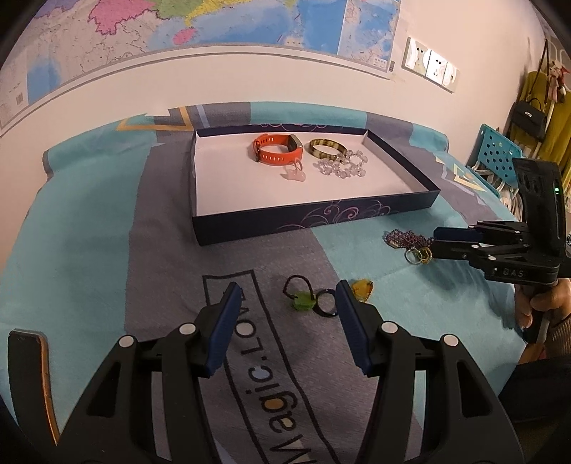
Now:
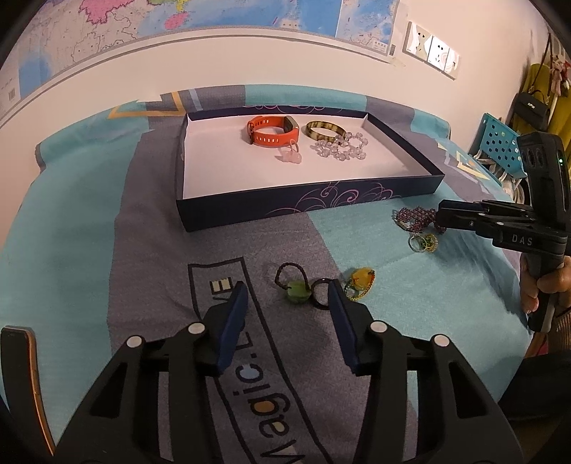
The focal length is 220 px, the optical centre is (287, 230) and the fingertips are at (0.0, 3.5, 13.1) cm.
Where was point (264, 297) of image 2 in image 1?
[273, 306]
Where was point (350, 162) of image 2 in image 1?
[351, 180]
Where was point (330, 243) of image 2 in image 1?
[333, 257]
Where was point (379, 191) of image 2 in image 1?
[378, 208]
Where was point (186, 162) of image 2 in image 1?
[197, 179]
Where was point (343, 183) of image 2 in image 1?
[345, 202]
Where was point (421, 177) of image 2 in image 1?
[418, 194]
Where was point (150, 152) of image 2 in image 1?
[160, 167]
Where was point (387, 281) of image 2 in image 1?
[385, 292]
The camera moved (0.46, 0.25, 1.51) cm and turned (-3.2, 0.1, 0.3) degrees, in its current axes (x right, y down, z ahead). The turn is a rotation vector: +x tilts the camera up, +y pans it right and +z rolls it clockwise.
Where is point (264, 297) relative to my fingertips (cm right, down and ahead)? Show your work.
In image 1: (273, 306)
Lens distortion: small
With the camera's turn undone = (273, 306) rotated by (3.2, -0.1, -0.3) degrees = (273, 293)
Parallax in x = 273 - 264 = 9 px, too small to triangulate
Depth by eye ≈ 13.2 cm
Right of the camera ≈ -1.4 cm
Down from the camera ≈ 4.2 cm
From the fingertips = (right, down, depth) - fingertips = (-1.4, 4.2, 13.2) - (0.0, 3.5, 13.1) = (-1.4, 0.7, 0.1) cm
Is that point where the fingertips would close? yes
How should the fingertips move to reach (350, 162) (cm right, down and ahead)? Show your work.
In image 1: (351, 180)
Lens distortion: small
With the camera's turn undone = (351, 180) rotated by (3.2, -0.1, -0.3) degrees = (351, 167)
Parallax in y = 167 - 162 = 5 px, too small to triangulate
Depth by eye ≈ 25.1 cm
Right of the camera ≈ 7.6 cm
Down from the camera ≈ -8.2 cm
From the fingertips = (right, down, depth) - fingertips = (7.6, -8.2, 25.1) - (0.0, 3.5, 13.1) = (7.6, -11.7, 12.0) cm
Is that point where the fingertips would close? no
